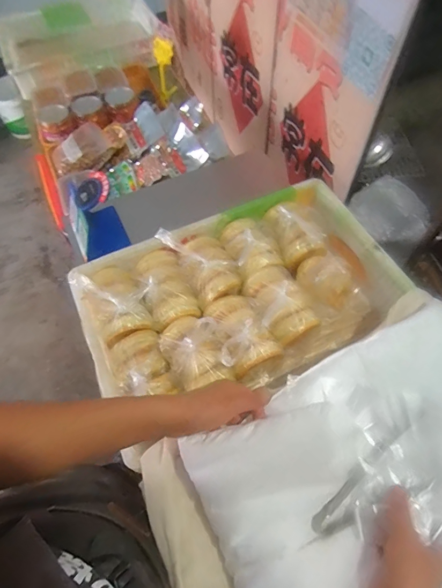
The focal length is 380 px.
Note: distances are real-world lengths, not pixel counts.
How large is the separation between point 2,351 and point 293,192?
151.9 cm

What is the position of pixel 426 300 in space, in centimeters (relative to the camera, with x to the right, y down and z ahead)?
(37.0, 1.1, 67.9)

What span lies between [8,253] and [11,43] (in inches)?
39.01

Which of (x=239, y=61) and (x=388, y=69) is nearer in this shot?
(x=388, y=69)

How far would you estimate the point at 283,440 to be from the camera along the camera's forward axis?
1.469ft

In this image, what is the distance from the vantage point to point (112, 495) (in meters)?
0.57

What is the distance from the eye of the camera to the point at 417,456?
51.7 cm

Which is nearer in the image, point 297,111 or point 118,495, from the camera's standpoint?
point 118,495

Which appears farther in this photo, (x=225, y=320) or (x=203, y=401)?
(x=225, y=320)

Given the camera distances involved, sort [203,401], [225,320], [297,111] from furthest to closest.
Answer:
[297,111], [225,320], [203,401]

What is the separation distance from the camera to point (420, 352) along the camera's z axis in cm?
60.7

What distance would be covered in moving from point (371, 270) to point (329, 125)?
458 mm

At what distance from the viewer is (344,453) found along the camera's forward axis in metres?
0.51

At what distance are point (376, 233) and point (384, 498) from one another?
1330 millimetres

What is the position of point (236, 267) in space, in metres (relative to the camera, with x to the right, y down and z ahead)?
(0.034, -0.057, 0.802)

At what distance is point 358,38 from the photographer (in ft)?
2.59

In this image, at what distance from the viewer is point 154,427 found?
44.9cm

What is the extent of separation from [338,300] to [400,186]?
1277mm

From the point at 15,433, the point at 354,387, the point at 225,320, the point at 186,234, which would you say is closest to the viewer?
the point at 15,433

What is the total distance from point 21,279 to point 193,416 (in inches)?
72.43

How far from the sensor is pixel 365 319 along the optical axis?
0.82 meters

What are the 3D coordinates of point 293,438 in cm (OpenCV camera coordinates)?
(8.6, 17.1, 44.5)

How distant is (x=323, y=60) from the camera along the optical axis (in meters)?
0.94
